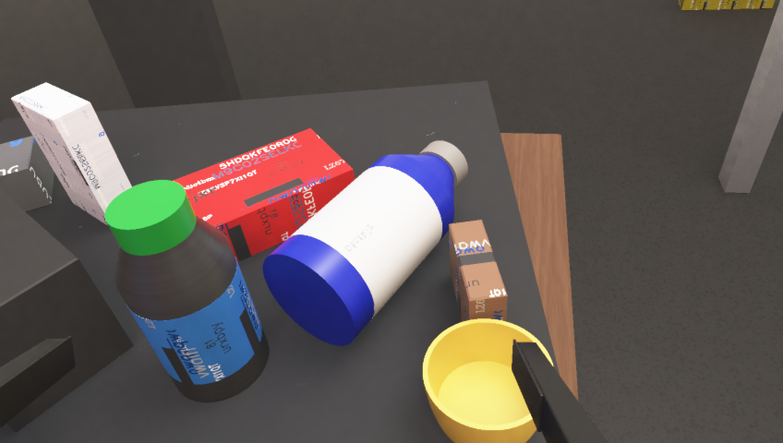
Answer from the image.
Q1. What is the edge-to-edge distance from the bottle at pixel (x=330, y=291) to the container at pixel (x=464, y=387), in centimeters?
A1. 3.4

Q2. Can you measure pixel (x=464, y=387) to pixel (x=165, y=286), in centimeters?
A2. 13.4

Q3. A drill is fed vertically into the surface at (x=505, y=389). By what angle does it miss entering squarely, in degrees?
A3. 0

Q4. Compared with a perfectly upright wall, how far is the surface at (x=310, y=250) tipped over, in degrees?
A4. 85

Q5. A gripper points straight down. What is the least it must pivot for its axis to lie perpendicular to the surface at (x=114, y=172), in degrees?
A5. 90

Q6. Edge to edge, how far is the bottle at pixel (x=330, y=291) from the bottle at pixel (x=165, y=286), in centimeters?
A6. 1.2

